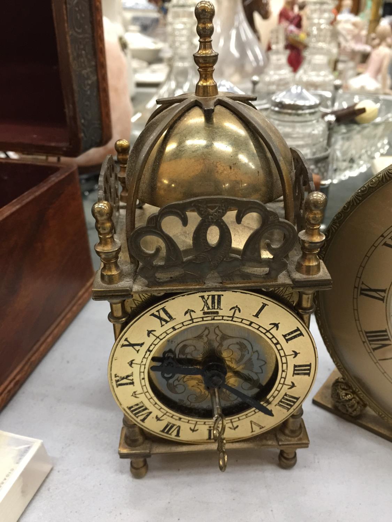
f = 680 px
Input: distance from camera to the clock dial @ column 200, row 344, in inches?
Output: About 9.7 inches.
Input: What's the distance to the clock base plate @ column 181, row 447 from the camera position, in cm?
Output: I'd say 25.9 centimeters.
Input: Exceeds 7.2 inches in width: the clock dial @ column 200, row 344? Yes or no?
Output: no
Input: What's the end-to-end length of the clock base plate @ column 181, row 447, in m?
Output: Probably 0.072 meters.
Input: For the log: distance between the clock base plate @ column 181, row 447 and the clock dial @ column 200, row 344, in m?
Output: They're about 0.043 meters apart.
